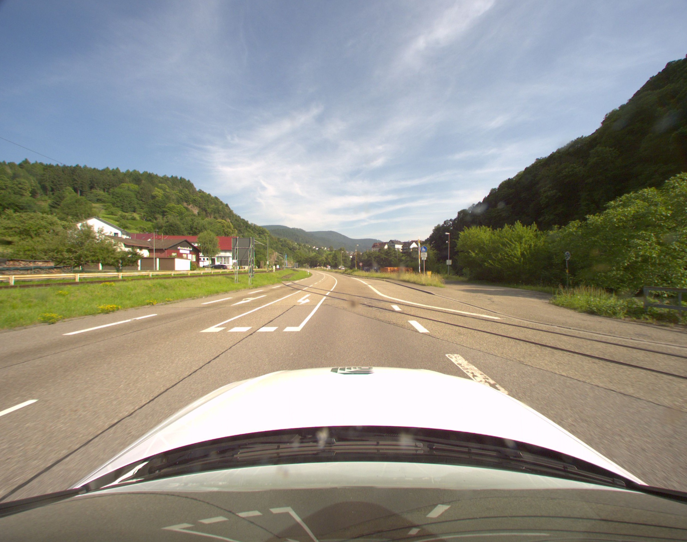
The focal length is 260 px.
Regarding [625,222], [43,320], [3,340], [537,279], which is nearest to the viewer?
[3,340]

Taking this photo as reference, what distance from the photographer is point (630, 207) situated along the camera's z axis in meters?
13.4

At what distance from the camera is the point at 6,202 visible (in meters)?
77.5

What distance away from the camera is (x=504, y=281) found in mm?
27621

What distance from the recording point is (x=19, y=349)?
192 inches

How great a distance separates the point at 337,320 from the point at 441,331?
2847 mm

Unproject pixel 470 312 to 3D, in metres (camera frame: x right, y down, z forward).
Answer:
(4.16, 1.45, 8.75)

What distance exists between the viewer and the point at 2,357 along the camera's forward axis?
451cm

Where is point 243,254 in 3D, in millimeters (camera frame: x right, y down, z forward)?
(-10578, -1462, 26068)

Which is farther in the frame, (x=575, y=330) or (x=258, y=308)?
(x=258, y=308)

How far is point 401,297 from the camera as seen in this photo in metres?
13.4

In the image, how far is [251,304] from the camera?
11.5 metres

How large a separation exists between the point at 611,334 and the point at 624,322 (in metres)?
1.76

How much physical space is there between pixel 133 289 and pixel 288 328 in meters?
11.9

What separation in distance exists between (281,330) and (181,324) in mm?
3083

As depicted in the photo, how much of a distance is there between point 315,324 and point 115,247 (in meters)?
37.5

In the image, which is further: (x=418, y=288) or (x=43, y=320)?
(x=418, y=288)

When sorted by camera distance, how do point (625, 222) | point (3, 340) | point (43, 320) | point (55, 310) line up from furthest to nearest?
point (625, 222)
point (55, 310)
point (43, 320)
point (3, 340)

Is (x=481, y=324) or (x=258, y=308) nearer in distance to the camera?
(x=481, y=324)

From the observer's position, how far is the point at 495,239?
30.8 m

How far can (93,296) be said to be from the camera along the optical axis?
434 inches

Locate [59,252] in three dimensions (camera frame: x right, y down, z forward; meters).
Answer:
(-32.32, -1.86, 28.78)

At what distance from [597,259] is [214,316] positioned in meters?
24.5
